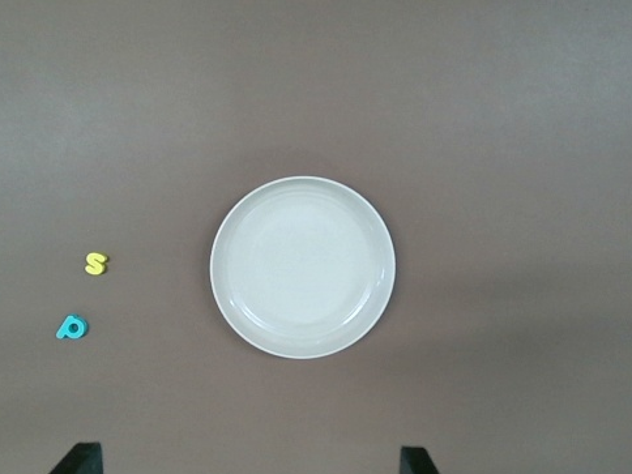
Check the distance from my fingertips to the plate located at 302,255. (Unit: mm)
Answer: 403
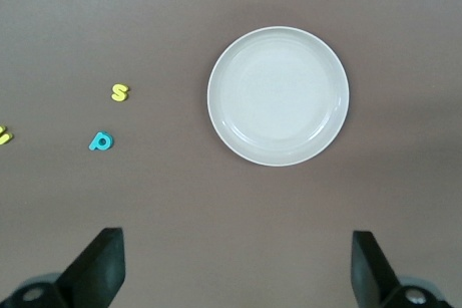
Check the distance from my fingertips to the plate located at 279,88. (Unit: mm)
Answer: 404
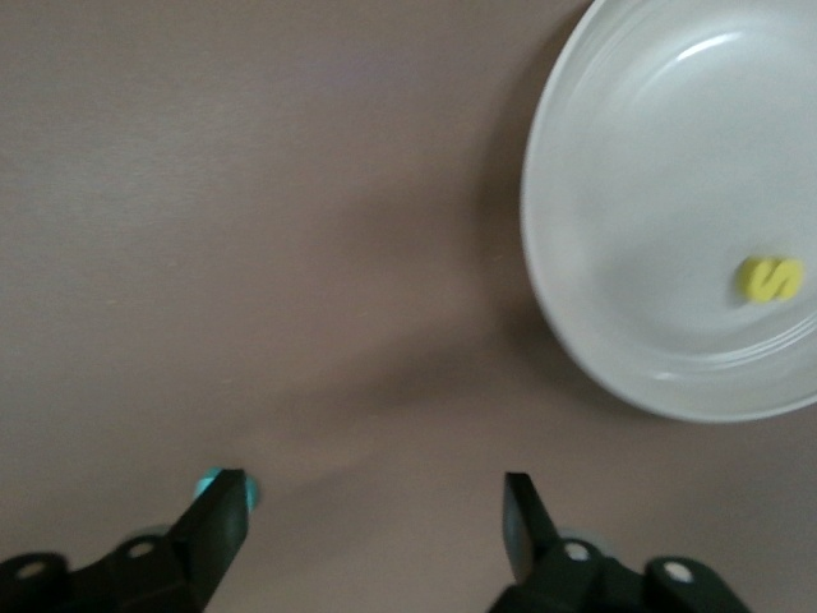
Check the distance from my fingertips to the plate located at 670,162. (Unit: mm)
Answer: 172
